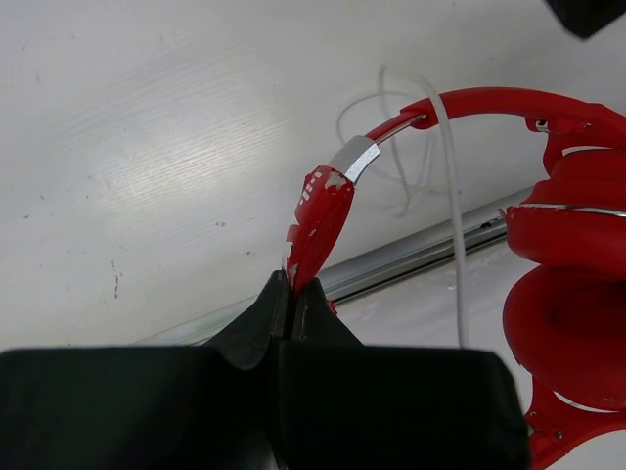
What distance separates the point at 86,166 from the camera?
0.366m

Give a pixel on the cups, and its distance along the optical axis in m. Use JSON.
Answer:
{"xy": [572, 294], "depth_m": 0.172}

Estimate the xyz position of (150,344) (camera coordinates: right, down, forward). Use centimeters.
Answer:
(-17.4, 11.3, 40.9)

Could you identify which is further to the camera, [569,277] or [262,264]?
[262,264]

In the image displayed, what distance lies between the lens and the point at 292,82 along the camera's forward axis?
1.191 ft

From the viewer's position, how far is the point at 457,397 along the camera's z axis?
3.2 centimetres

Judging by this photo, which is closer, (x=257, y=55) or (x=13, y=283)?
(x=257, y=55)

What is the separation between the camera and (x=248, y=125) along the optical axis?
1.209ft

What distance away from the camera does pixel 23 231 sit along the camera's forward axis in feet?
1.228

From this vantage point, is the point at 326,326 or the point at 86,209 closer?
the point at 326,326

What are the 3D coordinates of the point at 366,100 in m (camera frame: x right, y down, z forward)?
(0.051, -0.133, 0.371)

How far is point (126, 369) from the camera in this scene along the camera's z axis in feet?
0.109

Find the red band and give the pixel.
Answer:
(319,223)

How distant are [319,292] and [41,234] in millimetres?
373

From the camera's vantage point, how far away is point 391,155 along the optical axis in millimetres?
383

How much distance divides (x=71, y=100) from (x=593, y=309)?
1.394 ft

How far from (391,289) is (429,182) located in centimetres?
11.7

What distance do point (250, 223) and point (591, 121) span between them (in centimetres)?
30.3

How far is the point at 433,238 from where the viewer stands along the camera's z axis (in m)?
0.405
